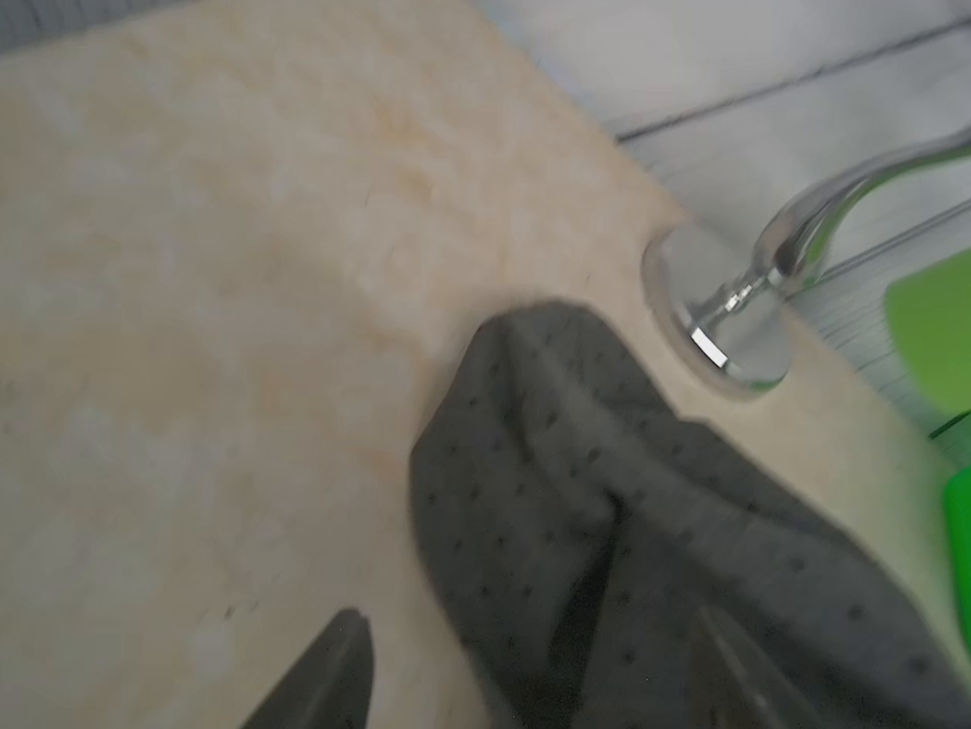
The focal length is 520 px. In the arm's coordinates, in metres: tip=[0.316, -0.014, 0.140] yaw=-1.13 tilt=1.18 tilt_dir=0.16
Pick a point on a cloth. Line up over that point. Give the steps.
Cloth: at (520, 522)
Going straight down, the gripper lands at: (304, 669)
Error right in the picture: about 0.076 m
Error up in the picture: about 0.053 m
Picture right, in the arm's axes = (cos(yaw), sin(yaw)) = (cos(-1.13), sin(-1.13)) = (0.427, -0.904)
Picture up, in the arm's axes = (-sin(yaw), cos(yaw)) = (0.904, 0.427)
Move = error right * picture right + error up * picture up = 0.076 * (0.427, -0.904) + 0.053 * (0.904, 0.427) = (0.080, -0.046) m
New position = tip + move = (0.316, -0.014) + (0.080, -0.046) = (0.396, -0.060) m
Length of the move = sqrt(0.080^2 + (-0.046)^2) = 0.092 m
Lined up before the move (within 0.02 m)? 0.092 >= 0.02, so no
